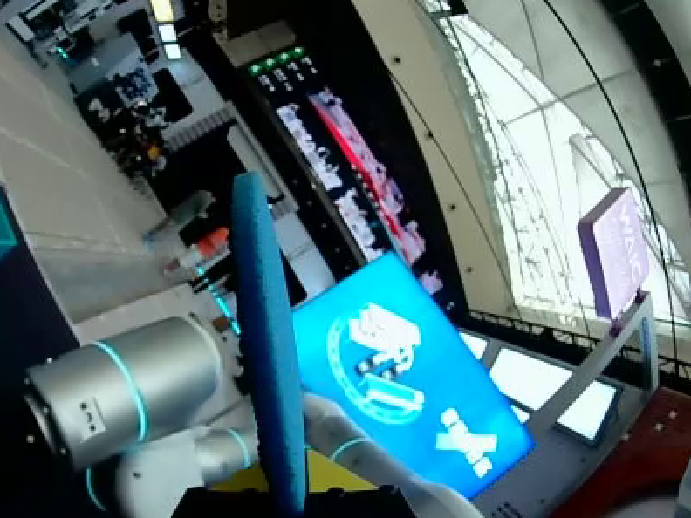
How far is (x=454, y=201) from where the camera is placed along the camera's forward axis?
7096 millimetres

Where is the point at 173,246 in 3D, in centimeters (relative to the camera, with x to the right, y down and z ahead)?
(-329.2, -30.5, 660.3)

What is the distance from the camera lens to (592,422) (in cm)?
213.4

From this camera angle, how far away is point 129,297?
11.444 feet

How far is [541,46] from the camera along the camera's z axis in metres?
4.365

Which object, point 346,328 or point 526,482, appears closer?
point 346,328

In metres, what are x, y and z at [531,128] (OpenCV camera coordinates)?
(3.072, -2.217, 5.273)

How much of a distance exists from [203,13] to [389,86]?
426.6 centimetres

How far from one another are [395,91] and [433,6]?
1986 mm

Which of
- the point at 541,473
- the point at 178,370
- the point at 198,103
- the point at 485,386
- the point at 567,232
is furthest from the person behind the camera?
the point at 198,103

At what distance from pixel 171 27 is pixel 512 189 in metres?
7.179

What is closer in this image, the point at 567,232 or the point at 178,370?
the point at 178,370

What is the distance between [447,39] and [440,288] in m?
5.087

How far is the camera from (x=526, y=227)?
19.415 ft

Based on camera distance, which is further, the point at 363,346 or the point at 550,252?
the point at 550,252

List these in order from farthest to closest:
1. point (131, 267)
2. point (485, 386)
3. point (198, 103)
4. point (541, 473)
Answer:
point (198, 103) → point (131, 267) → point (541, 473) → point (485, 386)

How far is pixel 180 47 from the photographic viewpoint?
256.16 inches

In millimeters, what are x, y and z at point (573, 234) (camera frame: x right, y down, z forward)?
(3583, -500, 5017)

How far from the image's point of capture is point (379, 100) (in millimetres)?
6896

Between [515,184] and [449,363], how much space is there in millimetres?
5533

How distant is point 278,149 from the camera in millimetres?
7529

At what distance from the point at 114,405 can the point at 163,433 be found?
5.6cm

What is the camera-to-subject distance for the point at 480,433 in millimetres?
1250
